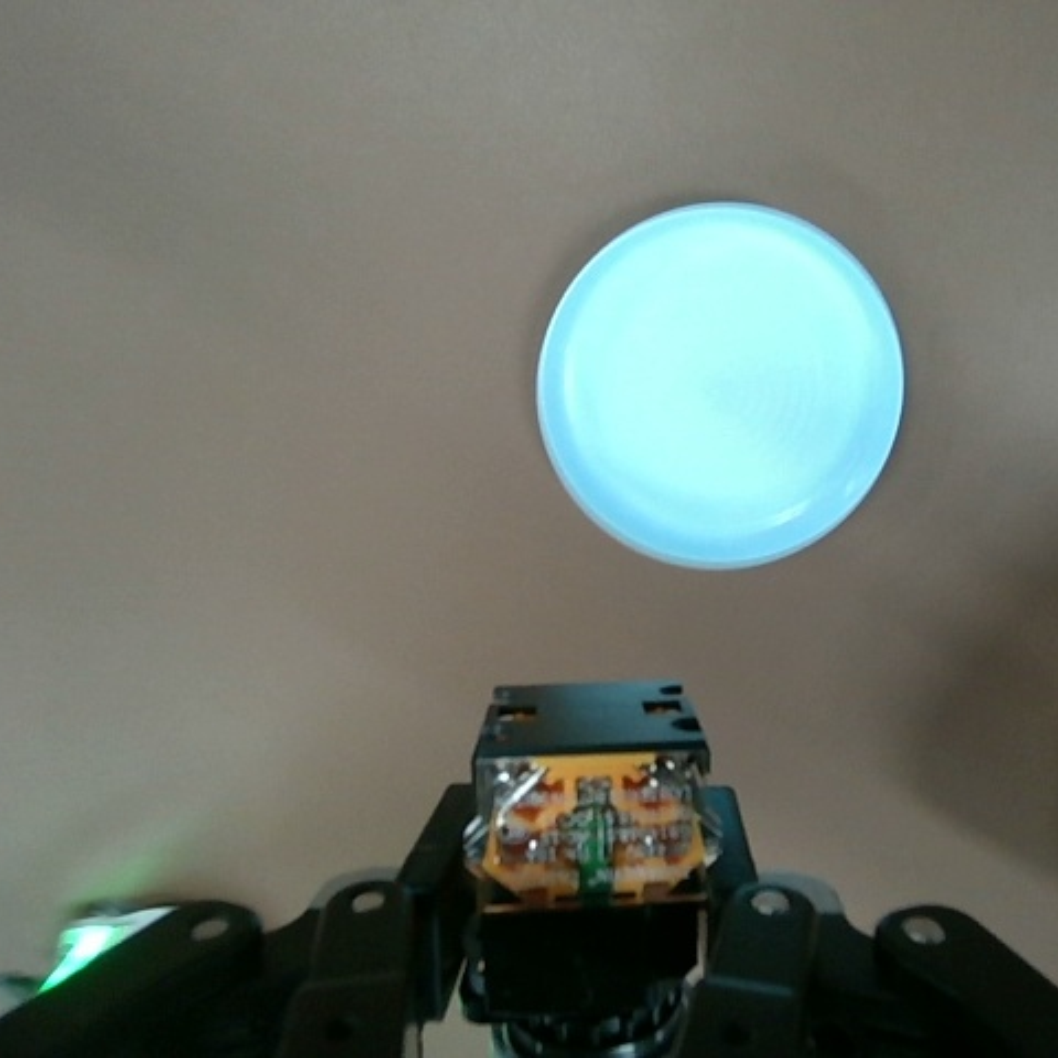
Planning a pinch grasp on the blue plate at pixel (719, 389): how wide is it? In meters, please. Answer in a sentence. It's about 0.186 m across.
From this vantage point, how far off is the blue plate at pixel (719, 389)? In meters, please. Answer in a sentence. It's 0.451 m away.
What's the camera depth reading for the orange switch at pixel (591, 812)? In meters, please. Tell me briefly. Estimated at 0.126 m.
